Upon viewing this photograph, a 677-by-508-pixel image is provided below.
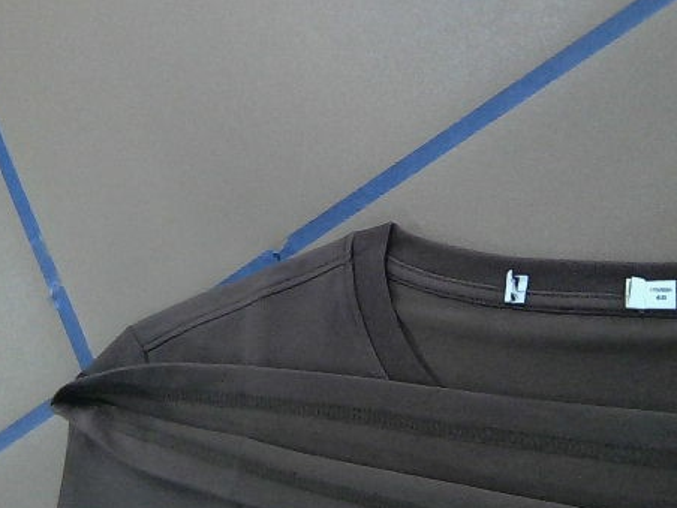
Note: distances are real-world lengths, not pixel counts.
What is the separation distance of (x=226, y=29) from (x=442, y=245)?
175 millimetres

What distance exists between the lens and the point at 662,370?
11.03 inches

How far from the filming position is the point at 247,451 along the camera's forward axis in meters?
0.338

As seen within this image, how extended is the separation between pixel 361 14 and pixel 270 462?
0.229 m

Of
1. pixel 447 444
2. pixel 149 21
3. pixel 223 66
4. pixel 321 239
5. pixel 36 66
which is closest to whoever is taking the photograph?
pixel 447 444

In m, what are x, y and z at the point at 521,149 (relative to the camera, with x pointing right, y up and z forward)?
(0.083, 0.048, 0.315)

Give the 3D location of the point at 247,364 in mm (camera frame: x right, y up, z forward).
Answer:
(-45, -55, 345)

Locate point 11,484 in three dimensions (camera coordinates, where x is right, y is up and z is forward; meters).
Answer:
(-0.183, -0.129, 0.388)

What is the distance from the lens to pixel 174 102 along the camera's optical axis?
38.9 cm

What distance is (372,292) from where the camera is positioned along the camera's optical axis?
1.075 feet

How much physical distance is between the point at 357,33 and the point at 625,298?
7.25 inches

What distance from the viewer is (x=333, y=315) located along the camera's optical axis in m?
0.333

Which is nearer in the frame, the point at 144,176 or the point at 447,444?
the point at 447,444

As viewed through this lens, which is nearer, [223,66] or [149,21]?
[223,66]

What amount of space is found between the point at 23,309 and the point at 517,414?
0.285 m

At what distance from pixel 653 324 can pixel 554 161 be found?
3.22 inches

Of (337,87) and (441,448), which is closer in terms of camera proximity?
(441,448)

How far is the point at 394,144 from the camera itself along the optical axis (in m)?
0.338

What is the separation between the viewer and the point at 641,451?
0.277 m

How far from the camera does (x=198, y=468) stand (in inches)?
13.63

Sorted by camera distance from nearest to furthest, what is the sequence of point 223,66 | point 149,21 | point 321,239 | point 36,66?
point 321,239, point 223,66, point 149,21, point 36,66

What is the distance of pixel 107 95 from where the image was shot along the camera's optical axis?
0.408 m
